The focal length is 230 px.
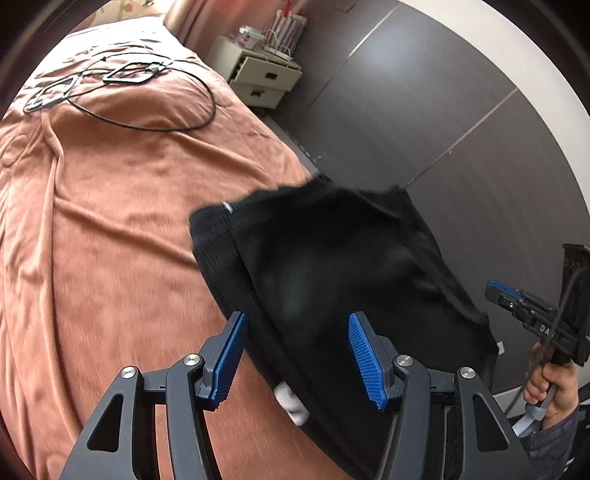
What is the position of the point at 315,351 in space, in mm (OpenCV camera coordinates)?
(11, 54, 121)

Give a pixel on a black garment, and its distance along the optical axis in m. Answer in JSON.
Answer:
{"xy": [332, 266], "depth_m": 0.158}

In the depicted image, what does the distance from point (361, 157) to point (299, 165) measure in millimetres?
822

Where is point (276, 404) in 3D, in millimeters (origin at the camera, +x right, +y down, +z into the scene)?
(-17, 129, 170)

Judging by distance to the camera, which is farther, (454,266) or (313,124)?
(313,124)

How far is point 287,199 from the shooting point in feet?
0.480

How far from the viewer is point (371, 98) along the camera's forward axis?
855 mm

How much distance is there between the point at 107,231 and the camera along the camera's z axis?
6.22 inches

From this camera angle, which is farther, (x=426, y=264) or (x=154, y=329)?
(x=426, y=264)

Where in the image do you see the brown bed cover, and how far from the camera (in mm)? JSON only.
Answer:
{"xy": [111, 222], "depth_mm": 161}

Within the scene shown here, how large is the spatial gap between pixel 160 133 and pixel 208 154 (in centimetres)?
7.6

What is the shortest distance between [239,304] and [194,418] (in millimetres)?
78

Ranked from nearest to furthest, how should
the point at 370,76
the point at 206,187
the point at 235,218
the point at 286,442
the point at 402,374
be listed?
the point at 402,374 < the point at 235,218 < the point at 286,442 < the point at 206,187 < the point at 370,76

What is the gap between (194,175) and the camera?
0.239 metres

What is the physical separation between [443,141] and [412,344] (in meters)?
0.963

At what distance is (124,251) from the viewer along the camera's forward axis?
0.162m

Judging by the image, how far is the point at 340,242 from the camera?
6.73 inches

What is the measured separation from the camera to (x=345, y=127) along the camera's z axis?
1.008 m

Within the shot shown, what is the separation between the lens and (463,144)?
67.8 cm
